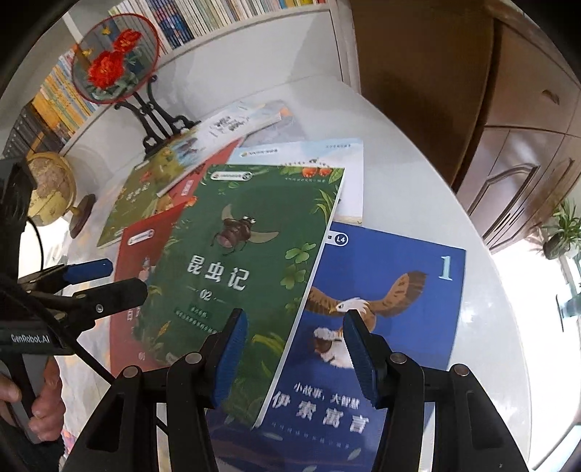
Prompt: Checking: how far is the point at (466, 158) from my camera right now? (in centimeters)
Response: Roughly 20.8 centimeters.

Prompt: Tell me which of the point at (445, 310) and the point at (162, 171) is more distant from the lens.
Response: The point at (162, 171).

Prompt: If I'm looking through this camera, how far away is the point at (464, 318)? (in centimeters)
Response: Roughly 14.5 centimeters.

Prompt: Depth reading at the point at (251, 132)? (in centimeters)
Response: Roughly 30.1 centimeters.

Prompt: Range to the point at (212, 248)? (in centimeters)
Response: Roughly 19.3 centimeters.

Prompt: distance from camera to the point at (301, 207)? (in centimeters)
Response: Roughly 18.1 centimeters.

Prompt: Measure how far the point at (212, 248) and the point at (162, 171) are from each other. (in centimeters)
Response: Roughly 23.2 centimeters.

